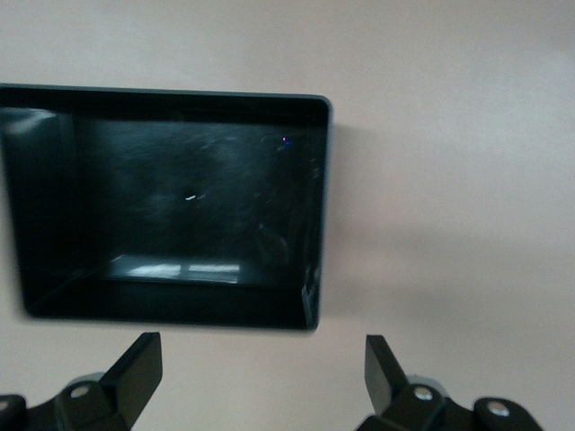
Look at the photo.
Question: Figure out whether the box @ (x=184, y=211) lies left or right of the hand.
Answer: Left

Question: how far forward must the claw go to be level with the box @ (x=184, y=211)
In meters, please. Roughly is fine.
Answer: 0.28 m

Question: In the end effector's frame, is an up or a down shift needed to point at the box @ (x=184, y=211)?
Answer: Up

